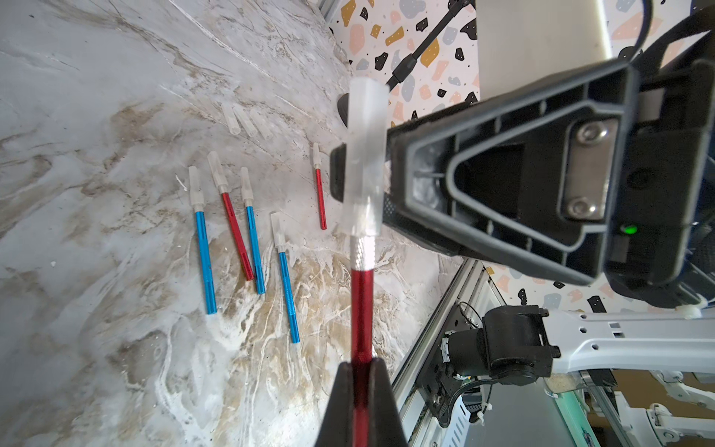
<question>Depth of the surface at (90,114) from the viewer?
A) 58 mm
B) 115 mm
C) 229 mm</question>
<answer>C)</answer>
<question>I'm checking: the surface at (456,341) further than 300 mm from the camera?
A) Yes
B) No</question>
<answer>A)</answer>
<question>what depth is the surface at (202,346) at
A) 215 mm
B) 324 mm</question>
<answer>A)</answer>
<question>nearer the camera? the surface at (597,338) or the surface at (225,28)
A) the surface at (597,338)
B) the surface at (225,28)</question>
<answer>A)</answer>
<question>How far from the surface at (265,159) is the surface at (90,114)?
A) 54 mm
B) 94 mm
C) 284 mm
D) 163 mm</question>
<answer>D)</answer>
